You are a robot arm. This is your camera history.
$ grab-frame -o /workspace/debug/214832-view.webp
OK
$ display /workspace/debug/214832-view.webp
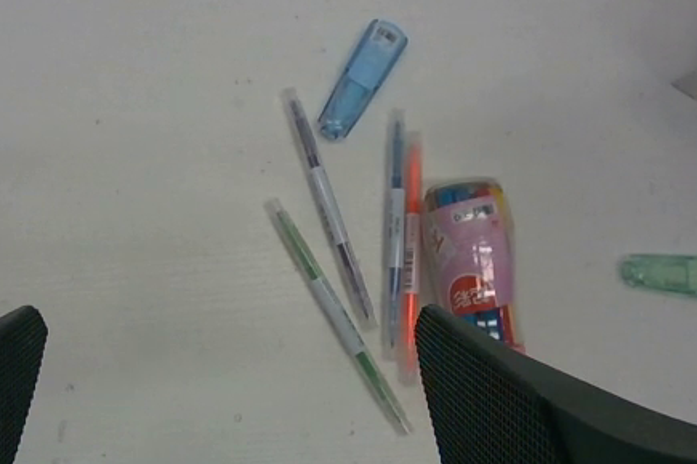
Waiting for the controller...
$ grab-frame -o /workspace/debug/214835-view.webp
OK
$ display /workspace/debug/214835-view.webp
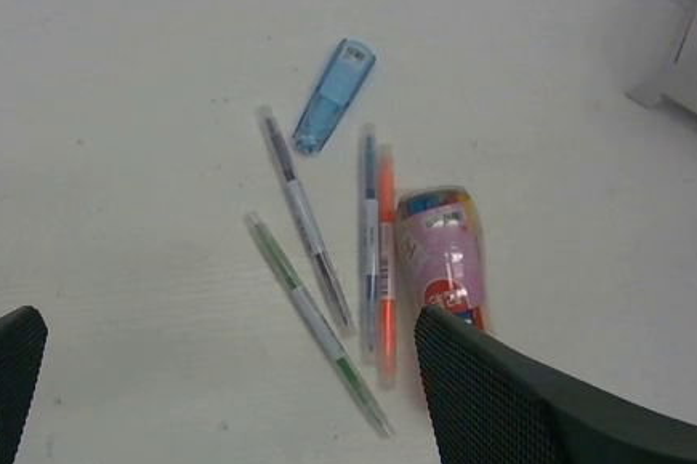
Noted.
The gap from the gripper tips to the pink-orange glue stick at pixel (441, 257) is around 232 mm.
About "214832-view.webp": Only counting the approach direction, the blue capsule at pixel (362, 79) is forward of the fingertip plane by 249 mm.
